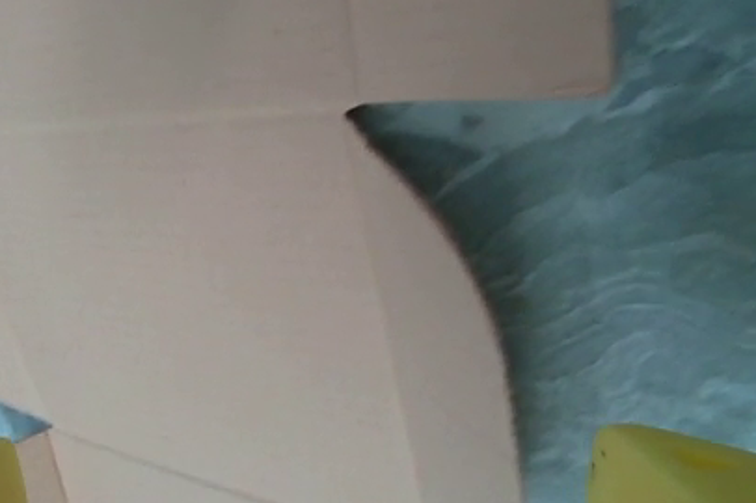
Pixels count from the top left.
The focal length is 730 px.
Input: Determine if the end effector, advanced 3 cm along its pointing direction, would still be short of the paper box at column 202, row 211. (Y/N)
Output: Y
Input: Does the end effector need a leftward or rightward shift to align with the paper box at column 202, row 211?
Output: left
